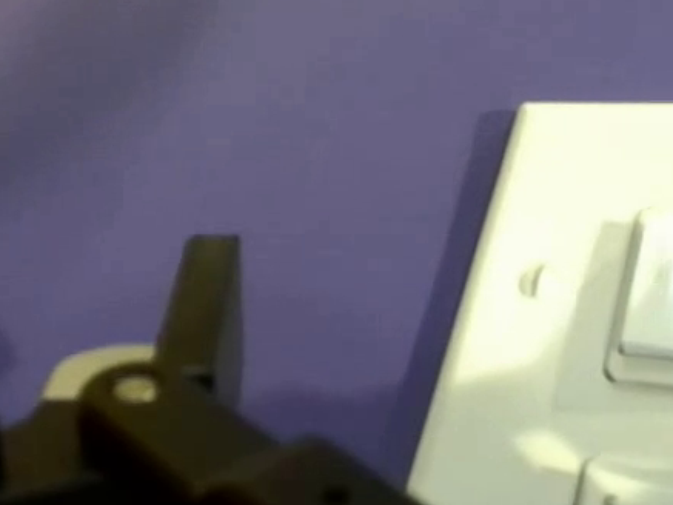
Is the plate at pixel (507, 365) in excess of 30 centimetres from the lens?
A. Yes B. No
B
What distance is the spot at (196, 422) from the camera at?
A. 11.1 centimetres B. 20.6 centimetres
A
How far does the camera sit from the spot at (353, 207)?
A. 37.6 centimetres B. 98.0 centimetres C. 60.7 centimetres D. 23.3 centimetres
D
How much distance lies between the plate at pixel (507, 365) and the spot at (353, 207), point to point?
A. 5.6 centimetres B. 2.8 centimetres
A
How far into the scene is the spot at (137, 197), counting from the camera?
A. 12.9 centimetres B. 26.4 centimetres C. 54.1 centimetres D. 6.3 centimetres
B
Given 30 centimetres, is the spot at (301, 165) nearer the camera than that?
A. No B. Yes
B
